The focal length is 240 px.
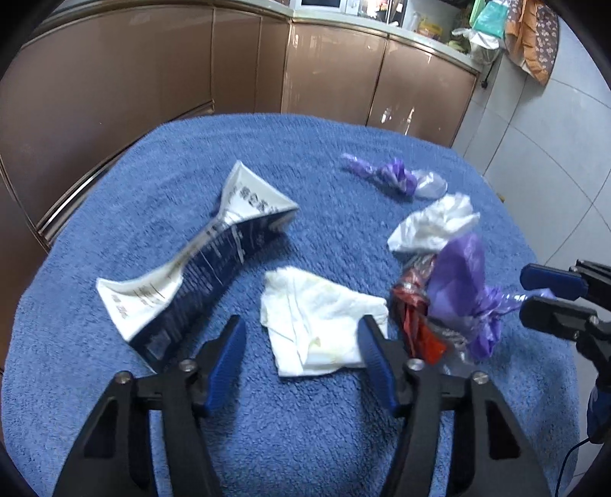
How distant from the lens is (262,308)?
0.414ft

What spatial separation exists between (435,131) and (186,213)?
3.957ft

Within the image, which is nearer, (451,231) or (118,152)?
(451,231)

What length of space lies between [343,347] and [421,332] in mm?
43

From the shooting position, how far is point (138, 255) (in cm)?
14.3

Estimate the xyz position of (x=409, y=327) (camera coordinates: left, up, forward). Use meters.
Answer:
(-0.062, -0.041, 0.122)

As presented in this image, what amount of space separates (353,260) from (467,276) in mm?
88

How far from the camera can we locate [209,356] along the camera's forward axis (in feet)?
0.266

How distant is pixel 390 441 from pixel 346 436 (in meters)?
0.026

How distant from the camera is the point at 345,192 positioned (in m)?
0.215

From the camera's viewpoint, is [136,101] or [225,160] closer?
[225,160]

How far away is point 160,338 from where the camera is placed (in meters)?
0.090

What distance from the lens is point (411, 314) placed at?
0.398 ft

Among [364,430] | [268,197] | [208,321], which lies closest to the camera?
[364,430]

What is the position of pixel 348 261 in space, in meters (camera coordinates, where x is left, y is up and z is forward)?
(-0.032, -0.003, 0.163)

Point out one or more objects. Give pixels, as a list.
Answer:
- patterned cloth [535,39]

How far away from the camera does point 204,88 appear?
0.476 metres

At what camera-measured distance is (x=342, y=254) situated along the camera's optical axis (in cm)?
16.7
